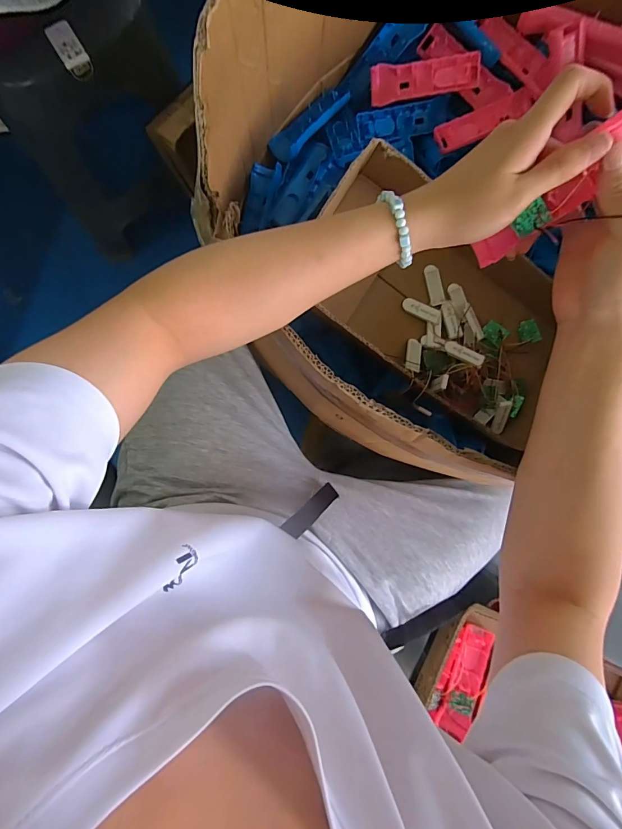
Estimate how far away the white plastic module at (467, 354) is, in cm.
58.9
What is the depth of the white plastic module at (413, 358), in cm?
59.3
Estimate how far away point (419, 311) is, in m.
0.594
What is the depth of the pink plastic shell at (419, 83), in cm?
62.5
